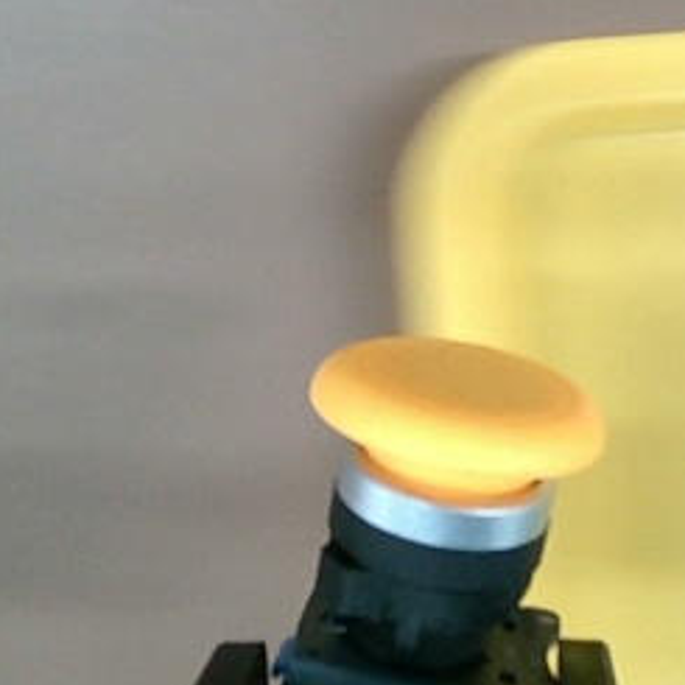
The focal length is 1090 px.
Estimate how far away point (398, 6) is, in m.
0.249
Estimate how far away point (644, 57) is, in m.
0.230
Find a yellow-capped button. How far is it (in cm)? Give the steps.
Position in the image: (454, 417)
Edge pixels: (322, 417), (599, 417)
Size in the image = 599 - 322 = 277 px
Real size ≈ 3.7 cm
Depth = focal length * real size / size in the image = 1090 * 3.7 / 277 = 14.6 cm
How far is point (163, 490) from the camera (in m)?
0.274
